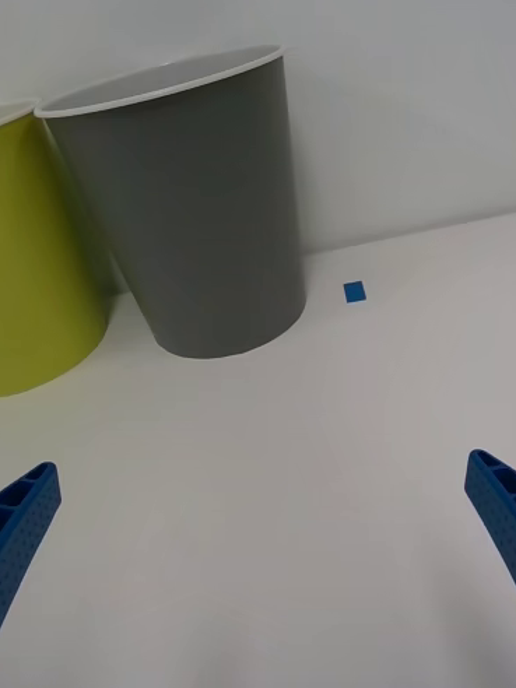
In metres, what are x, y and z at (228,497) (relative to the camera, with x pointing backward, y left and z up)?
(-0.361, 0.019, -0.099)

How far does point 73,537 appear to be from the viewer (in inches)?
14.21

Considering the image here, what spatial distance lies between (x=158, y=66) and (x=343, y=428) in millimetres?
384

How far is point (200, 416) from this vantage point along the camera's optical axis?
17.09 inches

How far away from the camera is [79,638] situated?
0.302m

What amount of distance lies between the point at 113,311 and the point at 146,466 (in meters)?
0.262

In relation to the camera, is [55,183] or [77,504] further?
[55,183]

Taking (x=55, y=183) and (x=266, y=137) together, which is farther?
(x=55, y=183)

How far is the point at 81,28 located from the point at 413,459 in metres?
0.483

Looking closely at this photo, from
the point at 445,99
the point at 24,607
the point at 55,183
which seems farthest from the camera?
the point at 445,99

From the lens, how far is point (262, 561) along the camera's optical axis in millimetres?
317

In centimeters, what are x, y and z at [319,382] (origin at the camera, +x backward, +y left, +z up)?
(-43.7, -4.9, -3.0)

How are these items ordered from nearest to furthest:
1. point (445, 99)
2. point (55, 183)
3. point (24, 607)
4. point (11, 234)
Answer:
1. point (24, 607)
2. point (11, 234)
3. point (55, 183)
4. point (445, 99)

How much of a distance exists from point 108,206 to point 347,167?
28.0 cm

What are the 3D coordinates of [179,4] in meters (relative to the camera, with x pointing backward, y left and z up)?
(-0.493, 0.073, 0.316)

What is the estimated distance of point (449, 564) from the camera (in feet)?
0.956

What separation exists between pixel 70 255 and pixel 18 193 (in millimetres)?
82

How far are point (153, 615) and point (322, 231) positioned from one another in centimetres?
44.2

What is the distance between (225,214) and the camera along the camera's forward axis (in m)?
0.415

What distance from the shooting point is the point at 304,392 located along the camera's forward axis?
43.1 centimetres

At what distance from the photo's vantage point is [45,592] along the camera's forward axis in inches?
13.01

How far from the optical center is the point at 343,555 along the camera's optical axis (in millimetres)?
309

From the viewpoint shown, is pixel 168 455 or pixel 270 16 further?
pixel 270 16
